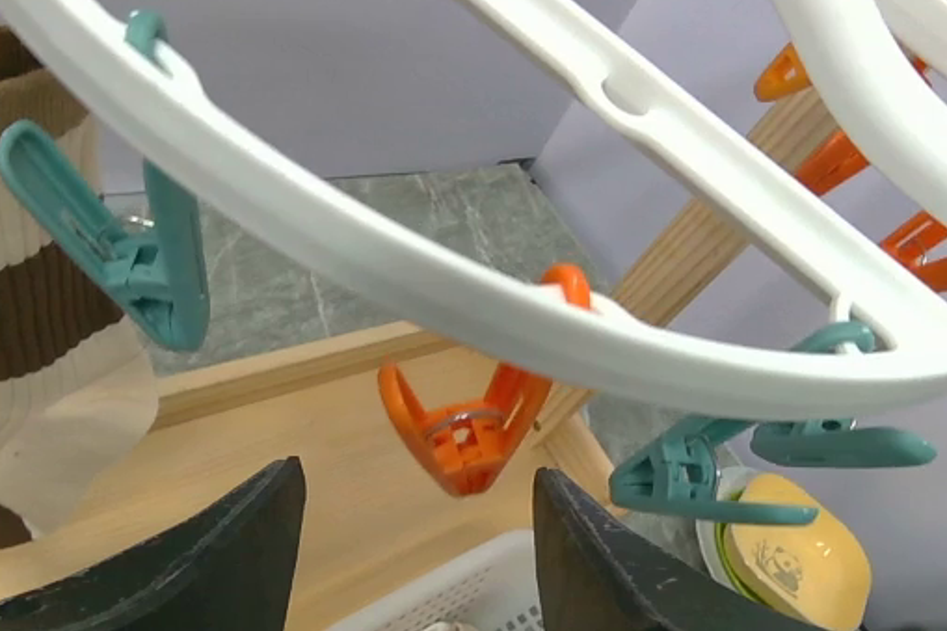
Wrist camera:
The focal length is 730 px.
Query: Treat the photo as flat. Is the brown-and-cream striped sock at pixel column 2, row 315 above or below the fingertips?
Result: Above.
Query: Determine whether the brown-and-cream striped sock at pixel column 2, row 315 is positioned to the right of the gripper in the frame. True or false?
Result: False.
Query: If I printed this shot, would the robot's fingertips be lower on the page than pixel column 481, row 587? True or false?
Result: False.
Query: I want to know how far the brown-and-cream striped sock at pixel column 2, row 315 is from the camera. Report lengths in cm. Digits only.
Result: 24.7
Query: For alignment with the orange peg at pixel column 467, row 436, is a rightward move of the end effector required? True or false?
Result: True.
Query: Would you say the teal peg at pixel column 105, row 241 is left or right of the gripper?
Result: left
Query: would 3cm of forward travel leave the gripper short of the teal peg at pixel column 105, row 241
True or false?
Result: True.
